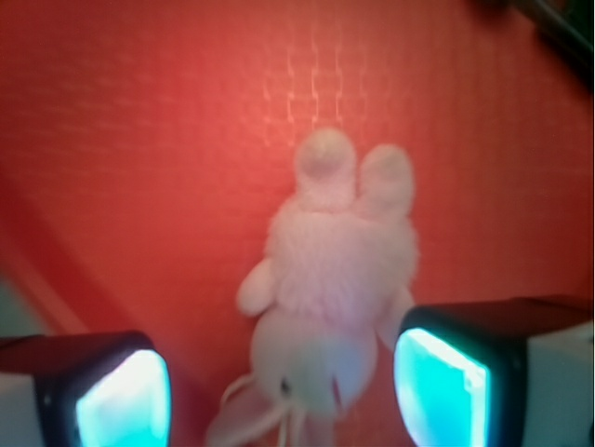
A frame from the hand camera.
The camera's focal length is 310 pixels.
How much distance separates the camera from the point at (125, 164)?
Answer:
About 11.8cm.
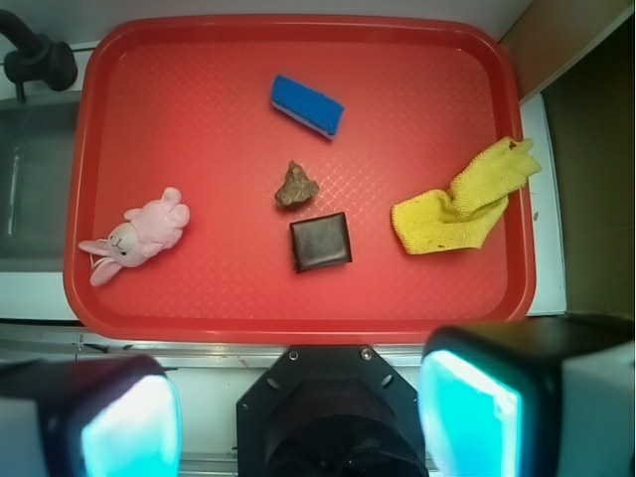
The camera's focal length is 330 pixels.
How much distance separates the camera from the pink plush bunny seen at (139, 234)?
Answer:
About 28.0cm.
